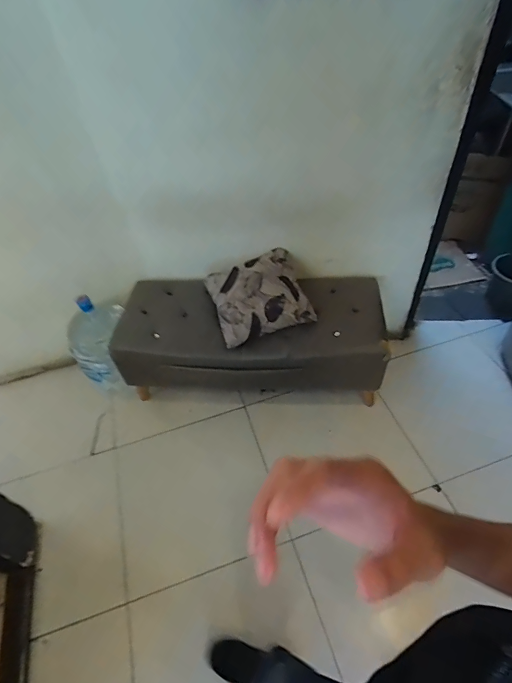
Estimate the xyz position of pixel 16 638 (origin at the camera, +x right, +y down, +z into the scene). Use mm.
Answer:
(-768, 954, 1229)

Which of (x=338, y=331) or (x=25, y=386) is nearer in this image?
(x=338, y=331)

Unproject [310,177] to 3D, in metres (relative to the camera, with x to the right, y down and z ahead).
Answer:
(0.251, -0.750, 1.754)

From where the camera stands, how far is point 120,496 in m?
1.47

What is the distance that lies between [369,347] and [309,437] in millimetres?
482

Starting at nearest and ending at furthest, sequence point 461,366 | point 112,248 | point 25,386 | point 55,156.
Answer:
point 55,156 → point 112,248 → point 461,366 → point 25,386

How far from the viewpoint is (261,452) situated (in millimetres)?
1609

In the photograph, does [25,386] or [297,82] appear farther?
[25,386]

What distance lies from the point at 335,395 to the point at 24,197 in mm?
1449

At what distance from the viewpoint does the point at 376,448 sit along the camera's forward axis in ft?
5.27

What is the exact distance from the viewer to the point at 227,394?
5.863 ft

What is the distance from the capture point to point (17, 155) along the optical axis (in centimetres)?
128.4

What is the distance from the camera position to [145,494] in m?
1.47

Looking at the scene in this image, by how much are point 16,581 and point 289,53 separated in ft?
6.38

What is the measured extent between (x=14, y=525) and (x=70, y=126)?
54.29 inches

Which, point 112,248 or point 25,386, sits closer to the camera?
point 112,248

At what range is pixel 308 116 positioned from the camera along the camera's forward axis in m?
1.37

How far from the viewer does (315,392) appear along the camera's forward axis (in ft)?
5.59

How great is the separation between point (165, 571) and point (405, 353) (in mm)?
1449

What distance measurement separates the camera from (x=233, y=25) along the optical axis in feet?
3.67

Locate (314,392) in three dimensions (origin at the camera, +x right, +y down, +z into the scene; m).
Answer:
(0.259, 0.229, 1.707)

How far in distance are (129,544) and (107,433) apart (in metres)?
0.52

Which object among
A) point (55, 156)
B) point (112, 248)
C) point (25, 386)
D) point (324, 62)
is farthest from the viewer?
point (25, 386)
